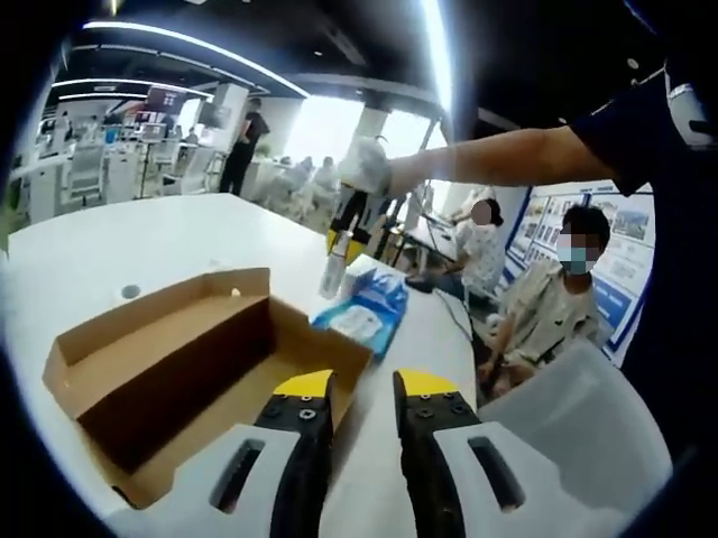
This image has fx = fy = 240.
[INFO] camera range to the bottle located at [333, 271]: 39.8 centimeters.
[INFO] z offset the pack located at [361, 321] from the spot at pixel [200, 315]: 15.8 centimeters.
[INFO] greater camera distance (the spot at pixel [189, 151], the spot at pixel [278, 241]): The spot at pixel [189, 151].
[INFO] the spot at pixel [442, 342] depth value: 49.5 centimeters.
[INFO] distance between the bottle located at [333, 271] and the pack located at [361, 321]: 10.0 centimeters.
